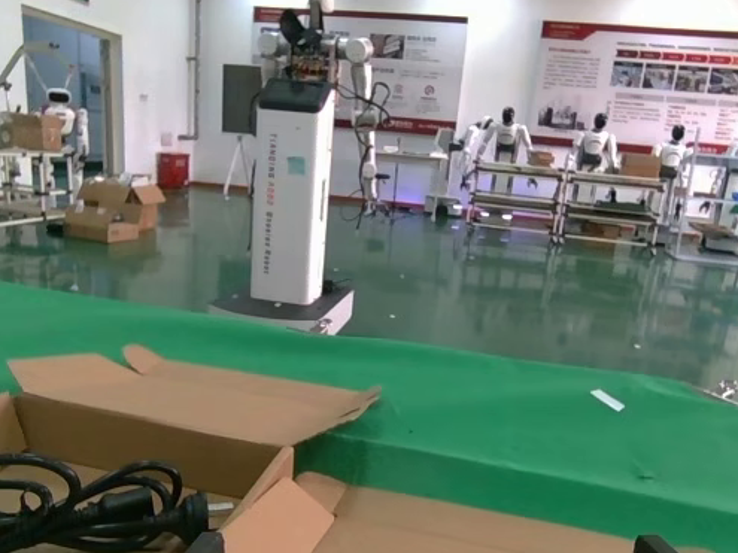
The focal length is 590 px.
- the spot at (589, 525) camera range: 0.4 m
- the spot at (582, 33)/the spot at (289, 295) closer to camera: the spot at (289, 295)
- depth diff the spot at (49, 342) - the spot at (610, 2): -5.1 m
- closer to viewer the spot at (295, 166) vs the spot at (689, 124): the spot at (295, 166)
